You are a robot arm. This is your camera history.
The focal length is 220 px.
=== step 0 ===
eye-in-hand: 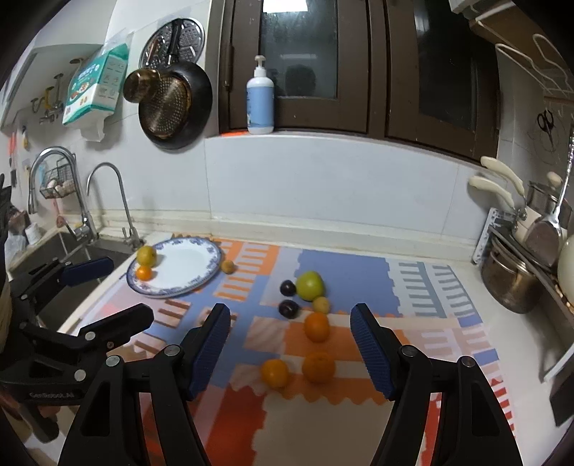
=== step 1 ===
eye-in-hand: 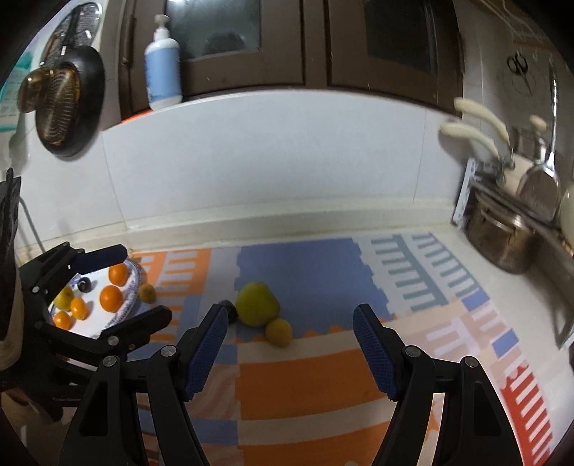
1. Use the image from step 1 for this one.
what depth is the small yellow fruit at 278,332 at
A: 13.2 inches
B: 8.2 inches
B
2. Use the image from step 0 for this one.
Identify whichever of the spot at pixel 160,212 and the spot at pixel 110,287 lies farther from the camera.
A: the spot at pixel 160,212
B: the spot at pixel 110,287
A
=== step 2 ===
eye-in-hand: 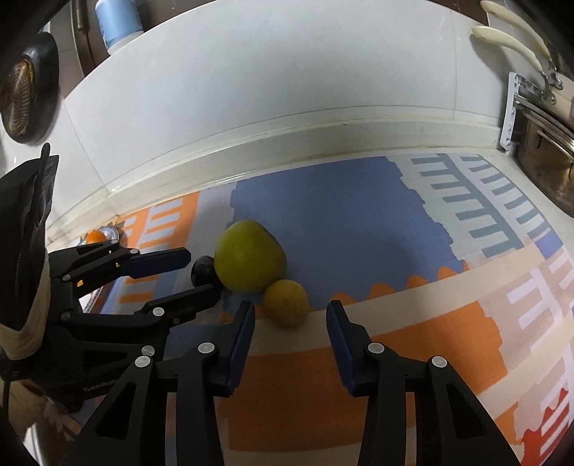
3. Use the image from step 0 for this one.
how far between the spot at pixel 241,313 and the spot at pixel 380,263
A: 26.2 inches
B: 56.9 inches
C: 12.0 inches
C
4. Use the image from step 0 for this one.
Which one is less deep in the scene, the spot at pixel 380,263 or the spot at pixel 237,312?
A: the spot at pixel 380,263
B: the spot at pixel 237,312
B
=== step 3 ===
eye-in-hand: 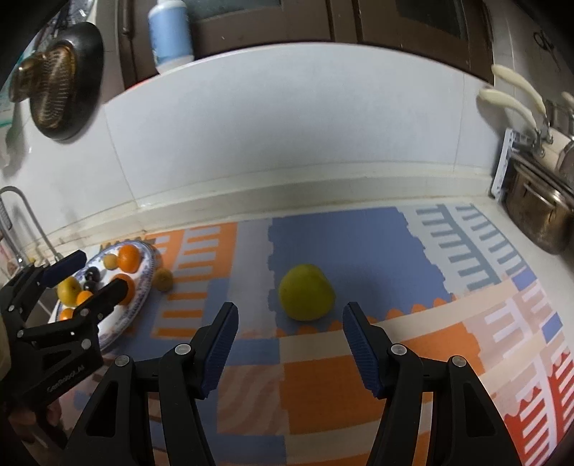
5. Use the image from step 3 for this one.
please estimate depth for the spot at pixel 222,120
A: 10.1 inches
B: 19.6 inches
A
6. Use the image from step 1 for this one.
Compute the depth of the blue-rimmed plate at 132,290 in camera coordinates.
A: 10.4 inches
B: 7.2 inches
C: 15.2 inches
A
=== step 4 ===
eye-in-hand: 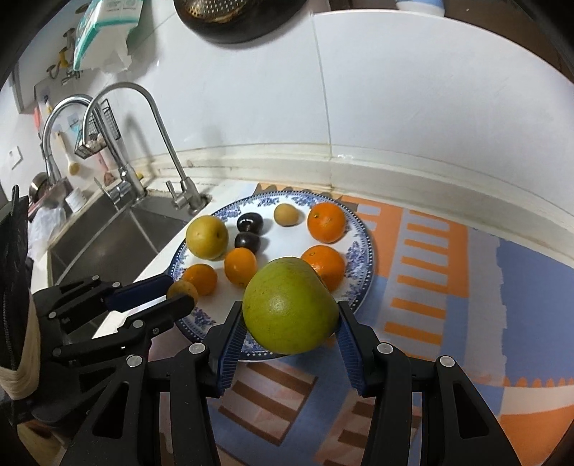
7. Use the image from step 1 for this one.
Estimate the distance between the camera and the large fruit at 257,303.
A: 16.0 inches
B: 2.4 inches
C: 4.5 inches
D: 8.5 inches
D
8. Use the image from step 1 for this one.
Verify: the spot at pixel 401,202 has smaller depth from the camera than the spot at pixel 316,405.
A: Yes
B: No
B
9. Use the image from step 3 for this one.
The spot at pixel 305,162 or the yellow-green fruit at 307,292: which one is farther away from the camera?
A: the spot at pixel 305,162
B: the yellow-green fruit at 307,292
A
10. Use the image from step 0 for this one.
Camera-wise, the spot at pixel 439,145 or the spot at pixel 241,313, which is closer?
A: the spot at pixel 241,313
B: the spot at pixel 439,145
A
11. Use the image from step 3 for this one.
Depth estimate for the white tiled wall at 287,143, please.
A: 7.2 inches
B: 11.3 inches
B
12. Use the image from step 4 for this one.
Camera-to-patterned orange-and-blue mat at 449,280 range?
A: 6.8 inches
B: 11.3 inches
A
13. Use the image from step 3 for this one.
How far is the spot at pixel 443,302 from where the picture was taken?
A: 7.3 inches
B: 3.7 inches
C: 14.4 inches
A
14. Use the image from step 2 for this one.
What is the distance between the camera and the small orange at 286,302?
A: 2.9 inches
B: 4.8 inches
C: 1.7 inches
B
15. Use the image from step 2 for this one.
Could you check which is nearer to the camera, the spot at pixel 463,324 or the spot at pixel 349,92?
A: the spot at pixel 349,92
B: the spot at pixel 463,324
B
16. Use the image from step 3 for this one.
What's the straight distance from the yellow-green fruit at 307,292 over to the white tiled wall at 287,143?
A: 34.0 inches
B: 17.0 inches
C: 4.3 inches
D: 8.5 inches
D
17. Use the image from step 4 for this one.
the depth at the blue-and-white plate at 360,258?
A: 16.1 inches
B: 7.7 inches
B
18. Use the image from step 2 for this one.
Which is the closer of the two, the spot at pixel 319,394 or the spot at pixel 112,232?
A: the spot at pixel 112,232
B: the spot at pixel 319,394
B
